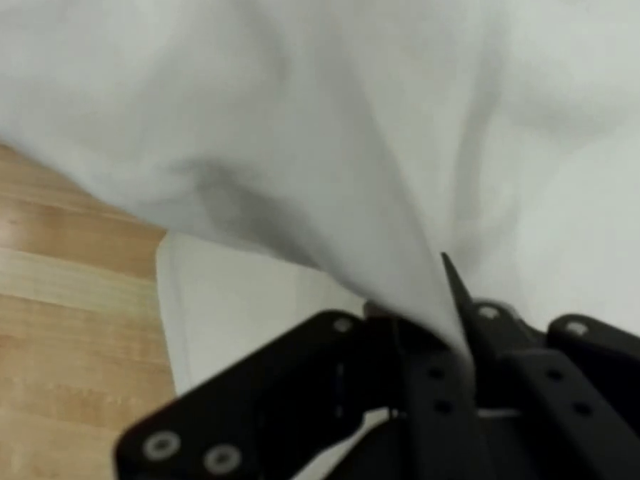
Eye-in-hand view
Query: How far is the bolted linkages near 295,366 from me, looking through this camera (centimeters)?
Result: 10.3 centimeters
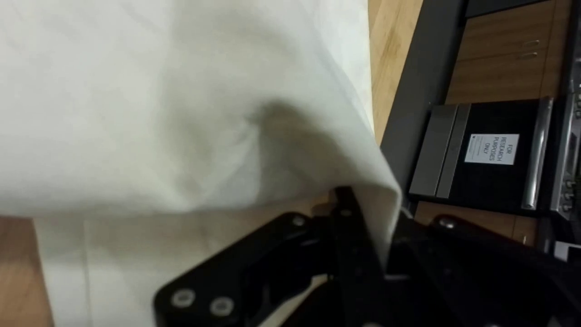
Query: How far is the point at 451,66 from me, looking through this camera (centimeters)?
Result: 262.2 centimeters
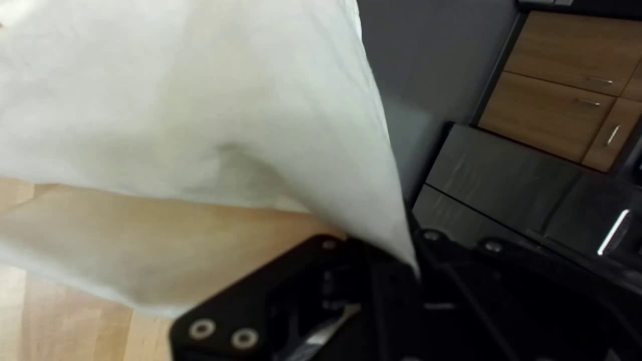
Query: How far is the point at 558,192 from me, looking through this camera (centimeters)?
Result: 166.4 centimeters
